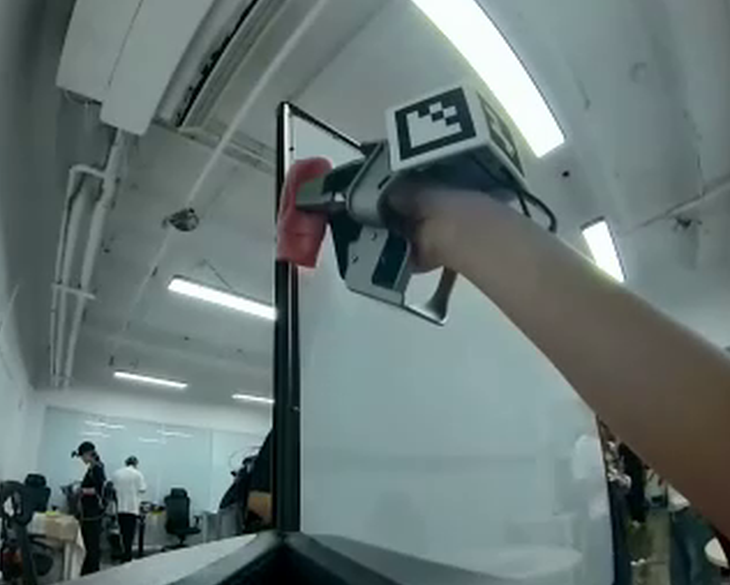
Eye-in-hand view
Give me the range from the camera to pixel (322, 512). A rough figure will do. About 0.26 m from the camera.
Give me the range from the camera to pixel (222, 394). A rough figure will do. About 4.62 m from the camera.
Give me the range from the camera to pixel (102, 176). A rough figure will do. About 1.66 m from the camera.
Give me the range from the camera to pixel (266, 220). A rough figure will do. About 3.43 m from the camera.
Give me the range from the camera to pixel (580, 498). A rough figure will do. About 0.73 m from the camera.
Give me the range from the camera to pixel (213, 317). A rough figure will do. About 4.72 m from the camera.
